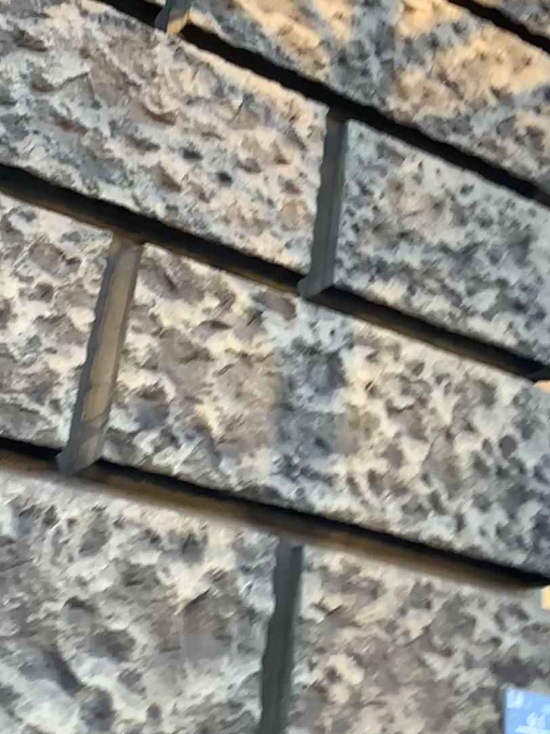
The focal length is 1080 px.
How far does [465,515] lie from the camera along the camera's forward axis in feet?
7.80

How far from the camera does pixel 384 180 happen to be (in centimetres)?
256

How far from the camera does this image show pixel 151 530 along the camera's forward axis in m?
1.99

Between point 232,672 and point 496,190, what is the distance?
138 centimetres

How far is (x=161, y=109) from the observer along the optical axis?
88.7 inches

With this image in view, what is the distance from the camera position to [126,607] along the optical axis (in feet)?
6.31

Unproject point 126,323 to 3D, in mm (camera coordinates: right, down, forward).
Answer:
(-289, -86, 2102)

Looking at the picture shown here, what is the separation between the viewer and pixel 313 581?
7.04 feet

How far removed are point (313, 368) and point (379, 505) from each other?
0.31m

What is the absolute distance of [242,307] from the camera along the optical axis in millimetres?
2243

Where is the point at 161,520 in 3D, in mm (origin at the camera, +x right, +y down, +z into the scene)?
(-207, 277, 2018)

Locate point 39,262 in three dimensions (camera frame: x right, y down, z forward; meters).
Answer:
(-0.44, -0.20, 2.03)

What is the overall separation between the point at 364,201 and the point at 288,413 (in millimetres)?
592

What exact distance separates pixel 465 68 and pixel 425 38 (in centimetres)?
14

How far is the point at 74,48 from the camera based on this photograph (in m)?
2.18

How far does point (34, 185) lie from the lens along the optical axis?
207 cm
